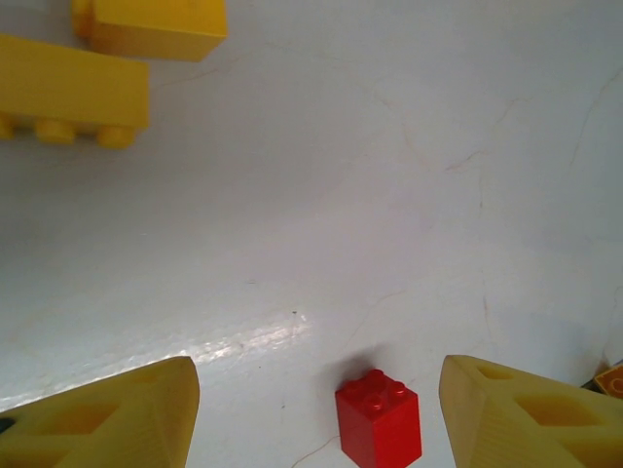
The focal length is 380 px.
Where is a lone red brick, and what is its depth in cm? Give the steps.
Pixel: (380, 444)
Endpoints: (337, 422), (418, 416)
Size in pixels = √((418 − 337)² + (422 − 416)²) = 81 px
Real size ≈ 4.3 cm
Distance = focal length × real size ÷ size in pixels = 380 × 4.3 ÷ 81 = 20.2 cm
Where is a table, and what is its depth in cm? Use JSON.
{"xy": [389, 195], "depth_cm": 21.4}
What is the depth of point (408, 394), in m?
0.199
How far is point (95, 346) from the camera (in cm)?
14.2
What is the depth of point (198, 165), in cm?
15.5
